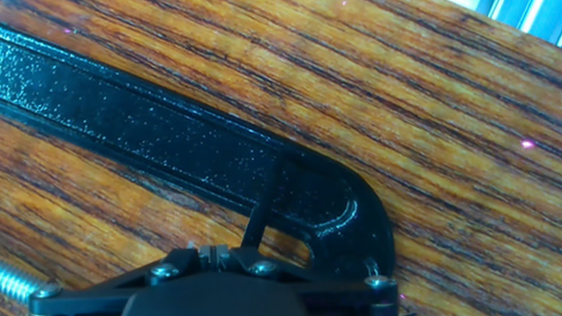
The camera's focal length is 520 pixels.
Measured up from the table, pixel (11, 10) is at 0.0 inches.
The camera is 11.3 inches above the table.
